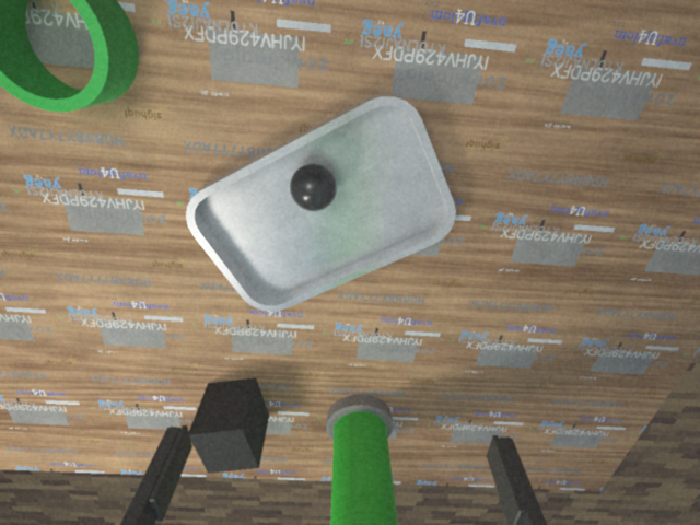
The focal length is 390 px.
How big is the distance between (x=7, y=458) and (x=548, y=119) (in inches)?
32.45

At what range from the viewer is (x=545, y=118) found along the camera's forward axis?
13.61 inches

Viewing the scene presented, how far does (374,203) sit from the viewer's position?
0.379 m

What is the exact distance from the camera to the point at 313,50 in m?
0.316

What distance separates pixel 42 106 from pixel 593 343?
1.971 feet

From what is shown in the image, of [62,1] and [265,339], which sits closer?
[62,1]

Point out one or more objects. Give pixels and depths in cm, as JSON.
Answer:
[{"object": "tray", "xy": [338, 237], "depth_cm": 39.7}, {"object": "box", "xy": [230, 426], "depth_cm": 43.6}, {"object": "ball", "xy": [313, 187], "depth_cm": 32.7}]

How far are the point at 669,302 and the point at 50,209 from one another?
67.2 cm

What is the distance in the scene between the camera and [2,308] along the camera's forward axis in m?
0.437

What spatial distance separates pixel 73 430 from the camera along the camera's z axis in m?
0.540

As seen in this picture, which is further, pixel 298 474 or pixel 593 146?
pixel 298 474

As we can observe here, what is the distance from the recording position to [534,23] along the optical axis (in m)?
0.310

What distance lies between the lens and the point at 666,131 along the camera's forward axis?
353 millimetres

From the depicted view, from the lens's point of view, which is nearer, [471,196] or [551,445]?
[471,196]

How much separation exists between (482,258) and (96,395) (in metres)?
0.512

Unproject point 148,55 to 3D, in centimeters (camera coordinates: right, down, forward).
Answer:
(-16.4, -16.8, 31.6)

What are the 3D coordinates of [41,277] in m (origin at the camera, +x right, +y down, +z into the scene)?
(-0.331, 0.016, 0.417)

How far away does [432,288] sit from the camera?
43.3 cm
